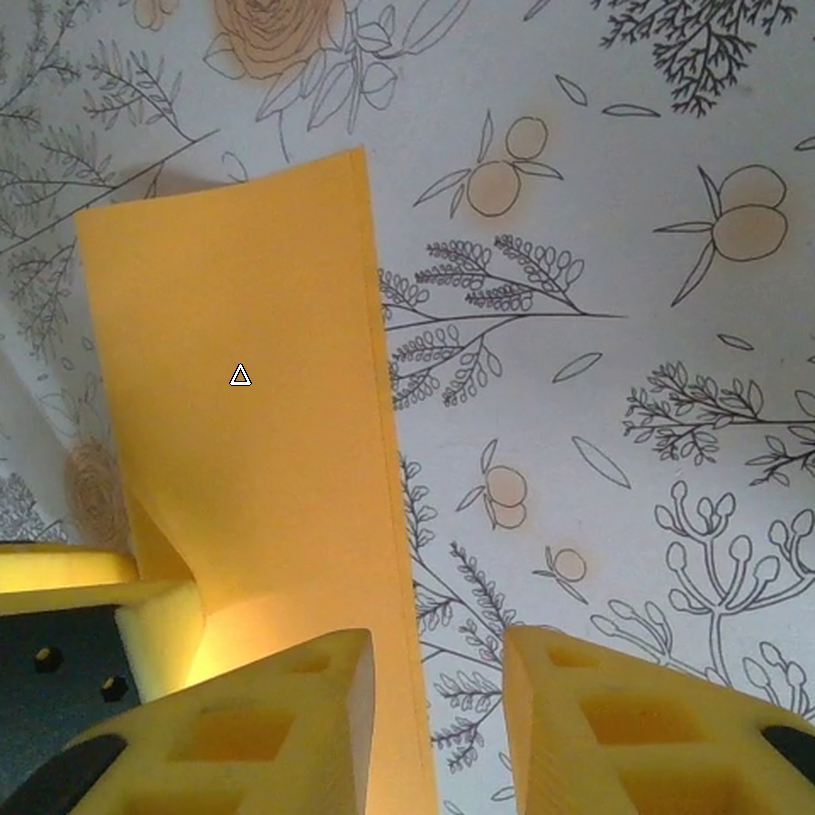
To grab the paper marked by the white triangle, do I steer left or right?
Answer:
left
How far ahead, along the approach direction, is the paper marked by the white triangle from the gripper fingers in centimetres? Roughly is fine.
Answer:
9 cm
